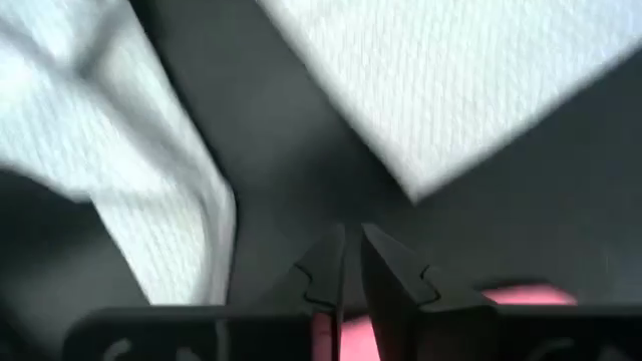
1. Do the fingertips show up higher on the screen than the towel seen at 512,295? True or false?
true
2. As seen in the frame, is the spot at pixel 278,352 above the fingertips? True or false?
false
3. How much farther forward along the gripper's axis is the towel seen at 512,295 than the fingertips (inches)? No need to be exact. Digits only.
2
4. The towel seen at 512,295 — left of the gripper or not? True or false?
false
